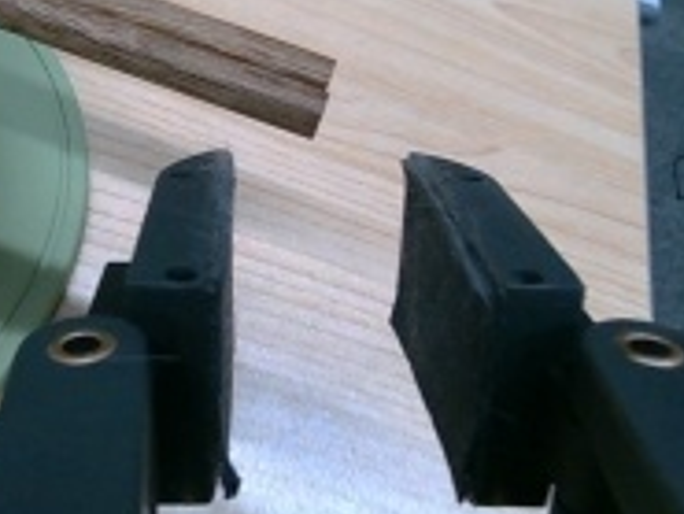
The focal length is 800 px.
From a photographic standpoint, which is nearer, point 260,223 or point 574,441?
point 574,441

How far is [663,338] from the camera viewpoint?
7.7 centimetres

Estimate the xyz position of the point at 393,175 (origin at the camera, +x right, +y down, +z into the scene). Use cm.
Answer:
(1.2, -2.0, 19.3)

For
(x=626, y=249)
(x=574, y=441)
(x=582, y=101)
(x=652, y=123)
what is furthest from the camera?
(x=652, y=123)

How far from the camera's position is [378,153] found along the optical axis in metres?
0.195

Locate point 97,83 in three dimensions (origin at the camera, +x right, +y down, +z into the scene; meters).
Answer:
(-0.057, -0.041, 0.180)

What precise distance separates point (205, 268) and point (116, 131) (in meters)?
0.106

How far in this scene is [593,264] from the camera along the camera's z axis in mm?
196

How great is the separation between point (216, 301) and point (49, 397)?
0.75 inches

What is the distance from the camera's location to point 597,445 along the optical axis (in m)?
0.071

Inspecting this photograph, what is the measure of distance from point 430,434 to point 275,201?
0.193 feet

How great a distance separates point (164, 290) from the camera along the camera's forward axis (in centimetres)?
7.6

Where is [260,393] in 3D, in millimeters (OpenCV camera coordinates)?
(-16, 25, 152)

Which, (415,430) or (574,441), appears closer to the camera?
(574,441)

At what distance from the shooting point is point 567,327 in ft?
0.263

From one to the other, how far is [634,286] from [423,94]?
0.228 feet

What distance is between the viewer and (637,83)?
0.794 feet

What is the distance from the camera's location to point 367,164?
19.2 centimetres

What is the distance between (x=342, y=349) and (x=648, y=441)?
101mm

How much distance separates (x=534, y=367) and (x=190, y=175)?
4.7cm

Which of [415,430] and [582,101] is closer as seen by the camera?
[415,430]

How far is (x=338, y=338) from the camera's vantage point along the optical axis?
0.163 meters

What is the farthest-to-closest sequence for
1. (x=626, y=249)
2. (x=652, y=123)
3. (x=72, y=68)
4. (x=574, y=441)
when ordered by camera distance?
(x=652, y=123) > (x=626, y=249) > (x=72, y=68) > (x=574, y=441)
